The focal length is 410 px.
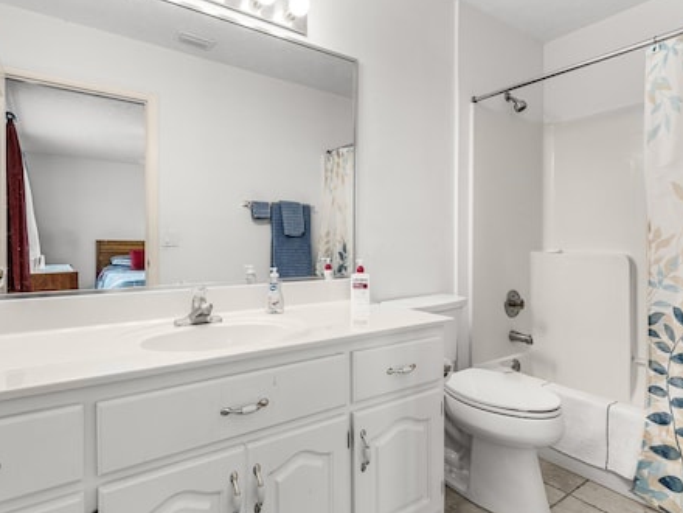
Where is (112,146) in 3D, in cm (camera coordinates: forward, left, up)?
(127, 73, 35)

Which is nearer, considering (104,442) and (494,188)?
(104,442)

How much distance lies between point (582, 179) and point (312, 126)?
1.77 metres

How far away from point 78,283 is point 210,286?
0.40 m

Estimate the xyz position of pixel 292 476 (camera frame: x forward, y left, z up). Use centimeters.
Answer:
(108, 13, -58)

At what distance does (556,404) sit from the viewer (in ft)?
5.12

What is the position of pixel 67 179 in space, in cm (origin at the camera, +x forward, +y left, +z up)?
(121, 83, 23)

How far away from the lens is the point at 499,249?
2.39 m

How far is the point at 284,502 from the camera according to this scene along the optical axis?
1073mm

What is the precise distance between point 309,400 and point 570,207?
86.4 inches

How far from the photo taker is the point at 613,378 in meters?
2.23

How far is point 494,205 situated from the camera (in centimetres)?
237

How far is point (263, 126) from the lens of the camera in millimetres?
1584

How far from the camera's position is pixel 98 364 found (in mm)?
867

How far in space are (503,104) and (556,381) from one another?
1.64 metres

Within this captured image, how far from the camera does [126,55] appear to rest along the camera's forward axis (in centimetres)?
130

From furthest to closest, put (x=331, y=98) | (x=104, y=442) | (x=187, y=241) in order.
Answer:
1. (x=331, y=98)
2. (x=187, y=241)
3. (x=104, y=442)

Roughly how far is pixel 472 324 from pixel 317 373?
1390mm

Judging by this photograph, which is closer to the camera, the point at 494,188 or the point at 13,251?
the point at 13,251

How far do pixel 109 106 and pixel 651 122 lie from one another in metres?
2.08

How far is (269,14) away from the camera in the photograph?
1.55 meters

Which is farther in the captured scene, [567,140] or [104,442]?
[567,140]

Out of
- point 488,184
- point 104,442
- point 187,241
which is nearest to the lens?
point 104,442
